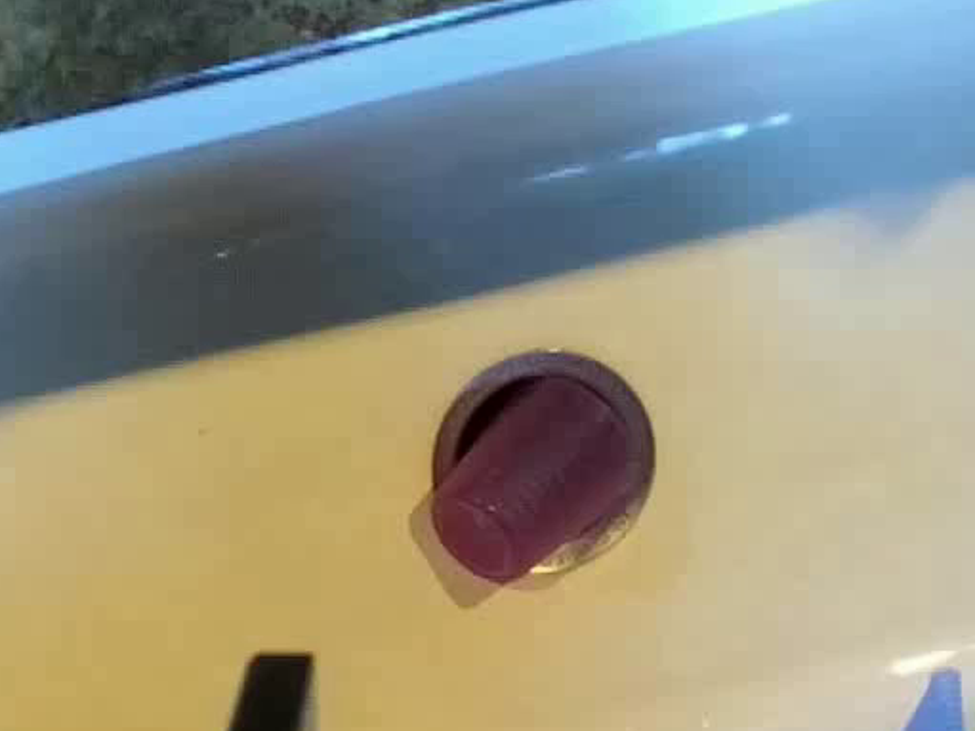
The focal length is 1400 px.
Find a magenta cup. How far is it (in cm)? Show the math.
Pixel: (544, 476)
Edges: (455, 558), (609, 404)
Apparent size = √((609 − 455)² + (558 − 404)²) = 218 px
Real size ≈ 10.5 cm
Distance from the camera = focal length × real size ÷ apparent size = 1400 × 10.5 ÷ 218 = 67.4 cm
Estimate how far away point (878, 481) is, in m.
0.721
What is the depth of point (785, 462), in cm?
71.2
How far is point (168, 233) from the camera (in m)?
0.619
